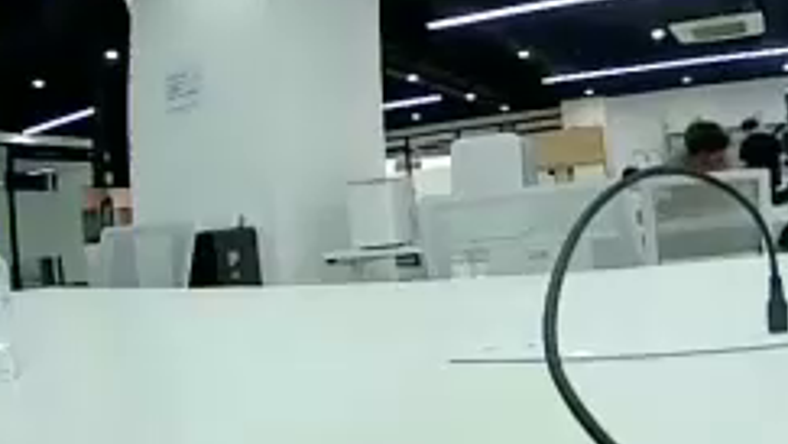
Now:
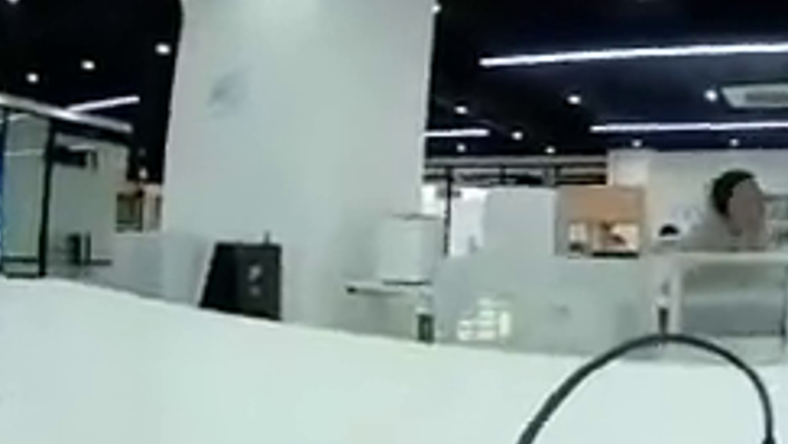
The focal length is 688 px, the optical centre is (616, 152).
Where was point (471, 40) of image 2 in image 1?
[417, 5]
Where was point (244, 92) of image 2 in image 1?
[200, 84]
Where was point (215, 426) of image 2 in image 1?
[237, 360]
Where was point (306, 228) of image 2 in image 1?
[276, 212]
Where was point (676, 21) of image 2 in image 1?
out of view
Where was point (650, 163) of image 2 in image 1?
[604, 108]
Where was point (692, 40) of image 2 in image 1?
out of view
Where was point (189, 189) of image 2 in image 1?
[158, 186]
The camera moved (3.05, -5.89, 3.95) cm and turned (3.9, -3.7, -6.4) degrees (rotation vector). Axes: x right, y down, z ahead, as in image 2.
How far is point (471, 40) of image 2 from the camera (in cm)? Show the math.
Same point in image 1: (417, 5)
Lens distortion: too large to triangulate
Depth ≈ 543.7 cm
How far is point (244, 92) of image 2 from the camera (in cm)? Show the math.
Same point in image 1: (200, 84)
Lens distortion: too large to triangulate
Depth ≈ 285.4 cm
